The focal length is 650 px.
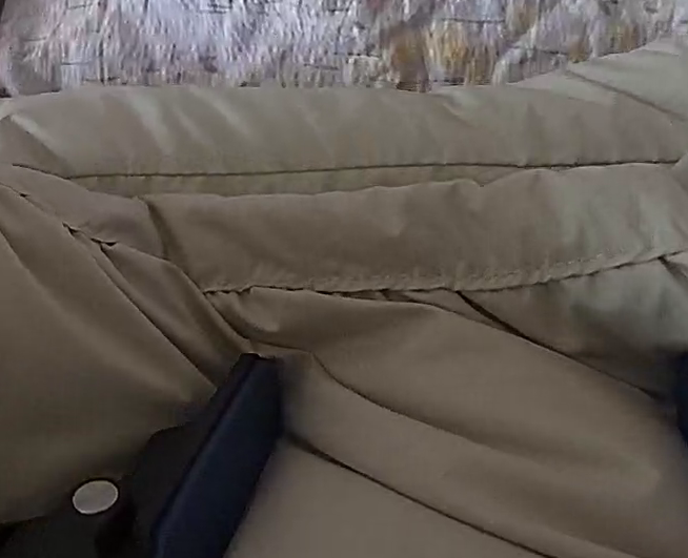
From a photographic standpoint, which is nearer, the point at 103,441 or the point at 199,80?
the point at 103,441

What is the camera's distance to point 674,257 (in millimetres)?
99

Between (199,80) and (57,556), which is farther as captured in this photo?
(199,80)

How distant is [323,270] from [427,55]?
7.6 cm

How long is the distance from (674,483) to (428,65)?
11.8 cm

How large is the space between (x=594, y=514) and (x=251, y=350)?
0.06 metres

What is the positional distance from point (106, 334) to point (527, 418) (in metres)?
0.07

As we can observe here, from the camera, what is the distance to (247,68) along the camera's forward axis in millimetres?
171

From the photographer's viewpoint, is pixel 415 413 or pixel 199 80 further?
pixel 199 80

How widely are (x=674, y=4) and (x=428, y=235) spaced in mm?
96

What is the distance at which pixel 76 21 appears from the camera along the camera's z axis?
18.0 cm

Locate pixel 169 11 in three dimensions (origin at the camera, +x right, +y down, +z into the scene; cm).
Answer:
(-5.2, -7.3, 16.8)

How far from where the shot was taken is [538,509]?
0.286ft

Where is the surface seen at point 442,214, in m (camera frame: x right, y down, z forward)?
(0.017, -0.011, 0.112)

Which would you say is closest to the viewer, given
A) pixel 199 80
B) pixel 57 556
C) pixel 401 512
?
pixel 57 556

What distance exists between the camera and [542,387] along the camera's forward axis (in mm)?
102

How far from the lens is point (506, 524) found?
86 mm

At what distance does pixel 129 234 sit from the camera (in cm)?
11.5

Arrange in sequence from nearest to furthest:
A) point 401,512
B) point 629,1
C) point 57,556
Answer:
point 57,556 → point 401,512 → point 629,1

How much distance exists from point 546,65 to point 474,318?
0.08 metres

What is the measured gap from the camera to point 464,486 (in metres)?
0.09

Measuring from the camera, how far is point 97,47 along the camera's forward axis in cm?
18.0

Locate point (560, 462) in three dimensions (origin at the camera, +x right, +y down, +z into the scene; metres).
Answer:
(0.032, 0.029, 0.093)
